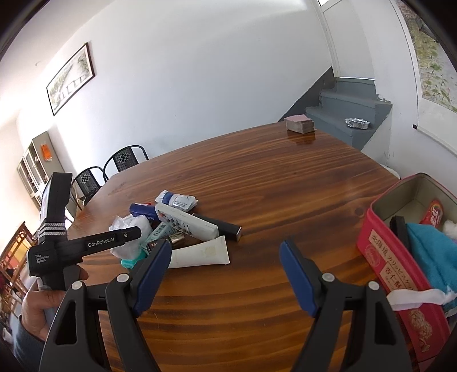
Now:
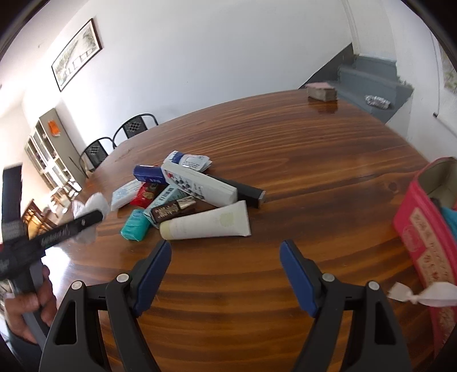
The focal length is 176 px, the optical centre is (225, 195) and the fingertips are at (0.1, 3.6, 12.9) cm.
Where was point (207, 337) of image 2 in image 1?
[197, 345]
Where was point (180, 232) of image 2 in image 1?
[172, 262]
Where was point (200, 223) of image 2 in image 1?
[189, 255]
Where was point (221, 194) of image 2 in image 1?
[205, 230]
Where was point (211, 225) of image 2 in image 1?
[198, 256]
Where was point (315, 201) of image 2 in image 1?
[286, 232]
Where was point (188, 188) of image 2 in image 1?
[178, 226]
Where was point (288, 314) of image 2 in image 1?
[263, 323]
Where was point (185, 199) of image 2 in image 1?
[175, 234]
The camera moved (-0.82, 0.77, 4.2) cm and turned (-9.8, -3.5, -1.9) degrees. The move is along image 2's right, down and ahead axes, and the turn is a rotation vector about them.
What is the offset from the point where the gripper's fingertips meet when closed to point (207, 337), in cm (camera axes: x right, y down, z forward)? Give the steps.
In image 1: (197, 345)
Lens distortion: too large to triangulate
Depth by eye ≈ 11.1 cm
Right of the camera ≈ -1.4 cm
Down from the camera ≈ 11.8 cm
Offset = (right, down, depth) - fingertips = (-1.4, 11.8, 11.1) - (0.1, 3.6, 12.9) = (-1.5, 8.2, -1.8) cm
Between the fingers? no
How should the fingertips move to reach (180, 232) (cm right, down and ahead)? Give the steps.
In image 1: (172, 262)
Lens distortion: small
Corrected for the turn = (172, 262) rotated by (9.8, 3.5, 1.9) degrees = (184, 227)
Disparity in y = 227 - 232 = -5 px, too small to triangulate
Depth by eye ≈ 18.6 cm
Right of the camera ≈ -4.9 cm
Down from the camera ≈ 4.0 cm
Offset = (right, down, depth) - fingertips = (-4.9, 4.0, 18.6) - (0.1, 3.6, 12.9) = (-5.0, 0.4, 5.7) cm
Between the fingers? no
